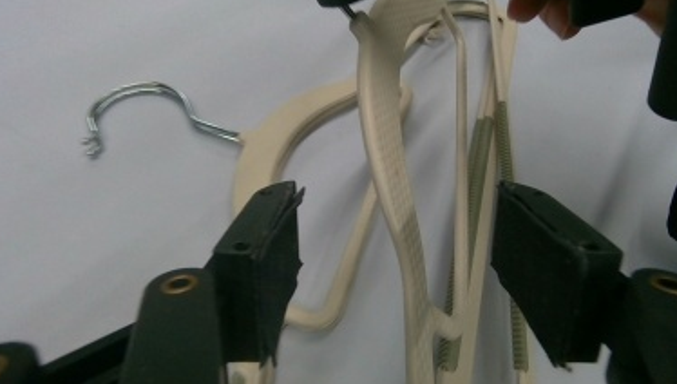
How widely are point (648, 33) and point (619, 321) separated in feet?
1.28

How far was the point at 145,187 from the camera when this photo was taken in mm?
188

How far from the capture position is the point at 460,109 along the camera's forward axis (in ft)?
0.81

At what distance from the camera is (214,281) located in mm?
72

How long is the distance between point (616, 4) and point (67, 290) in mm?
230

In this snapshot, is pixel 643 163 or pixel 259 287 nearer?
pixel 259 287

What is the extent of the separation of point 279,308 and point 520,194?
6.1cm

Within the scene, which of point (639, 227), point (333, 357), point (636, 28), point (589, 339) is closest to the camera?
point (589, 339)

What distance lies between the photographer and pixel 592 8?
13.0 centimetres

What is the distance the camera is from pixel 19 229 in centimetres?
17.0

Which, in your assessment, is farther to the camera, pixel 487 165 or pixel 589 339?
pixel 487 165

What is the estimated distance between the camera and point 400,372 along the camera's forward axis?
15.9cm

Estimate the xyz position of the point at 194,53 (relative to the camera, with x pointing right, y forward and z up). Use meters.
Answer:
(-0.087, 0.242, 0.084)

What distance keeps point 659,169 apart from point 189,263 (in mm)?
286

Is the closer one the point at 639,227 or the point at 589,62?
the point at 639,227

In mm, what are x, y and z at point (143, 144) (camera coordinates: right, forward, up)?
(-98, 201, 24)

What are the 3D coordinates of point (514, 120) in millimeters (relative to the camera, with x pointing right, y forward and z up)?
(115, 250, 47)

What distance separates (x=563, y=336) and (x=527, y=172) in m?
0.17

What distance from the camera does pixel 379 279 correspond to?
17.9 centimetres

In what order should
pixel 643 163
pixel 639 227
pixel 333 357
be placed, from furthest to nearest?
1. pixel 643 163
2. pixel 639 227
3. pixel 333 357

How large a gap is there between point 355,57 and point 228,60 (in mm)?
81

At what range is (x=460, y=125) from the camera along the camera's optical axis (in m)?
0.24

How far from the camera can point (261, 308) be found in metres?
0.07
